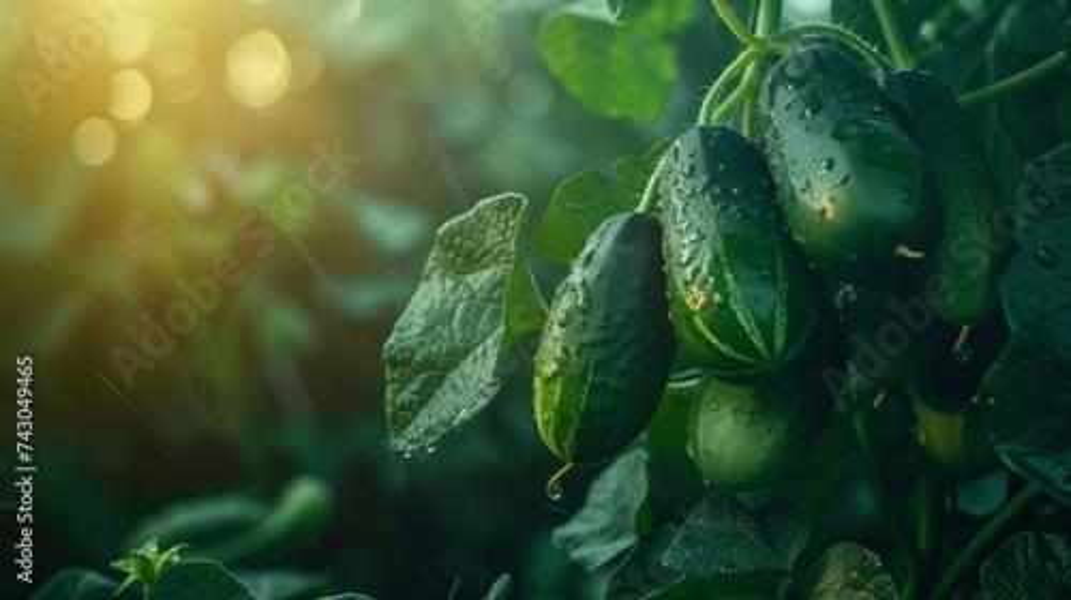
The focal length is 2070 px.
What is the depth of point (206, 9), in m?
1.37
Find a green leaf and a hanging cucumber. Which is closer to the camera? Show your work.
Green leaf: pixel (461, 324), depth ≈ 91.6 cm
Hanging cucumber: pixel (960, 198), depth ≈ 77.5 cm
Compare the depths: 77.5 < 91.6
Closer: hanging cucumber
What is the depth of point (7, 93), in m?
1.25
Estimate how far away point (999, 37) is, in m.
0.99
